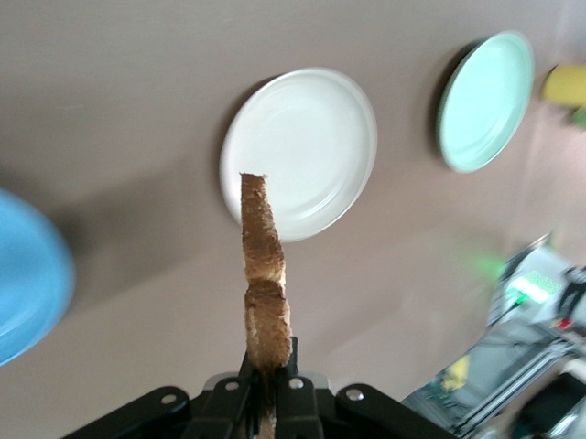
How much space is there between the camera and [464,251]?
73.2 cm

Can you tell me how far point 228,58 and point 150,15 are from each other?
0.248 feet

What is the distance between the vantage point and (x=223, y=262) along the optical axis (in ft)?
1.44

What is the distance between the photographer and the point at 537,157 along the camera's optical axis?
2.381ft

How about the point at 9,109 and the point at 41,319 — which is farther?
the point at 41,319

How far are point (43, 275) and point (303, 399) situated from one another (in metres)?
0.32

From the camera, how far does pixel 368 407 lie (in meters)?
0.10

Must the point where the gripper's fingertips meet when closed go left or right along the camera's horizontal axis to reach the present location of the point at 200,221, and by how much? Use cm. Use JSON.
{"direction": "left", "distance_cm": 9.8}

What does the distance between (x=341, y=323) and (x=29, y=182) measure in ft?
1.60

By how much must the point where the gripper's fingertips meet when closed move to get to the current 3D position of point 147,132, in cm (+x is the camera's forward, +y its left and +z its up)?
(17.0, 13.0, 14.9)

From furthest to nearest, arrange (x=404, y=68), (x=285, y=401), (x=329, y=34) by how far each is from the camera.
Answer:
(x=404, y=68)
(x=329, y=34)
(x=285, y=401)

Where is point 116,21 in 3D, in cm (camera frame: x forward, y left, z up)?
(28.8, 14.7, 16.6)

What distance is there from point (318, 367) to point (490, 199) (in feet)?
1.53

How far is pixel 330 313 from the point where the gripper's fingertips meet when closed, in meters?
0.44

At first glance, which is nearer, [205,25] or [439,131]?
[205,25]

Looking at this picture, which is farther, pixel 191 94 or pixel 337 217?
pixel 337 217

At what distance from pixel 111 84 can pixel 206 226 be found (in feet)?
0.56

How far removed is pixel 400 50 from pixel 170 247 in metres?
0.37

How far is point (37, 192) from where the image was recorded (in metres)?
0.31

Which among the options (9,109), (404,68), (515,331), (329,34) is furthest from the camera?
(515,331)

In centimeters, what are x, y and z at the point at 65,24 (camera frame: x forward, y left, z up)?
(27.3, 17.9, 15.5)

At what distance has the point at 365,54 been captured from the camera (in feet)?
1.38

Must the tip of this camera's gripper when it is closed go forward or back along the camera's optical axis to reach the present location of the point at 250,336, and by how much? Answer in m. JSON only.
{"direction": "back", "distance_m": 0.034}

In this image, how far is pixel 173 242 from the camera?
1.291 feet

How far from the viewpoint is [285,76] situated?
0.37m

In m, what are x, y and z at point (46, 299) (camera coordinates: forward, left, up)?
(0.333, 0.237, -0.072)

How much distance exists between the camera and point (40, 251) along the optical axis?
315mm
